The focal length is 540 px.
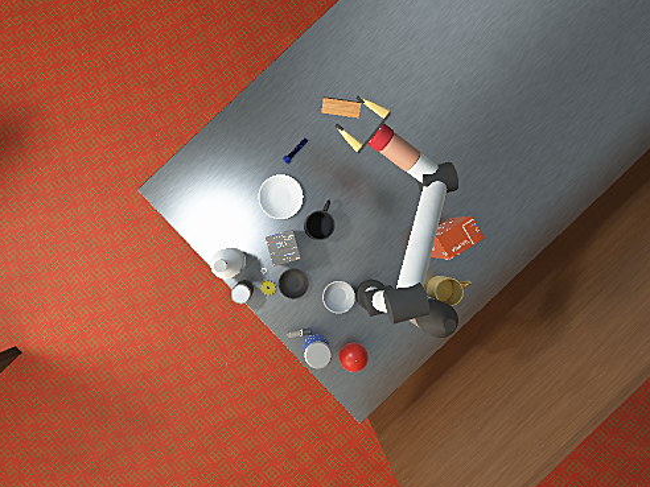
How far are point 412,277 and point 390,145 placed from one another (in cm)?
30.0

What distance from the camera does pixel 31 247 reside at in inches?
84.98

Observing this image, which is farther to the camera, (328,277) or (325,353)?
(328,277)

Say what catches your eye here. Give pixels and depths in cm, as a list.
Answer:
- mug (447, 289): 157.8 cm
- bowl (280, 197): 153.9 cm
- bottle (227, 261): 128.0 cm

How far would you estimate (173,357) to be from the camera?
7.244 ft

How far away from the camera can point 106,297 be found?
2184 mm

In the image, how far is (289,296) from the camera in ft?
5.015

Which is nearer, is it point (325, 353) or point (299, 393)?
point (325, 353)

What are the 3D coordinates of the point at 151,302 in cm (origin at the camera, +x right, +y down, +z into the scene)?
(-71.8, 24.6, 219.8)

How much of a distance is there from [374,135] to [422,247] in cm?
27.0

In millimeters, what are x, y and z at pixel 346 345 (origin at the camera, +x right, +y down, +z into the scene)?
(60, 285, 1521)

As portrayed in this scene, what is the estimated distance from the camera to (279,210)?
1538 millimetres

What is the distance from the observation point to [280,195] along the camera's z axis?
153.9 cm

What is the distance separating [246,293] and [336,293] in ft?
0.920

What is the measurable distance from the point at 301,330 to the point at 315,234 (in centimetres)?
27.7

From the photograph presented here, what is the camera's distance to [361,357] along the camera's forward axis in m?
1.493

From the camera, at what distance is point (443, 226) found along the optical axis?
1.509m
